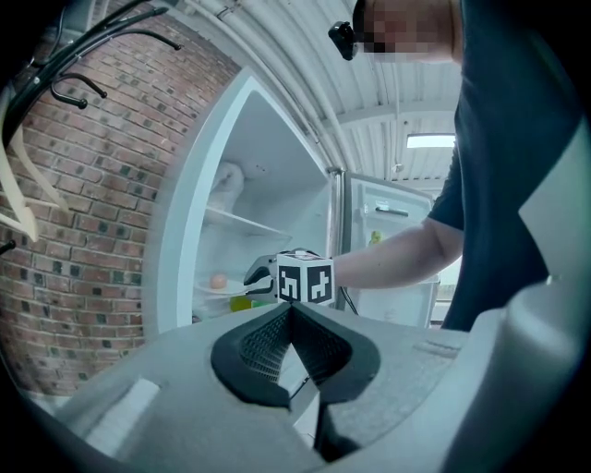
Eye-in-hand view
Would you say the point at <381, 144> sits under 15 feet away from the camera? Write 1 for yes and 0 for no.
1
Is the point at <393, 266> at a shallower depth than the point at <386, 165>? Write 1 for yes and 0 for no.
1
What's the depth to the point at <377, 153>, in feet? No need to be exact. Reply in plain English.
About 7 feet.
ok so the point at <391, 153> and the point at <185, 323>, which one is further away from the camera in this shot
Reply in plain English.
The point at <391, 153> is farther.
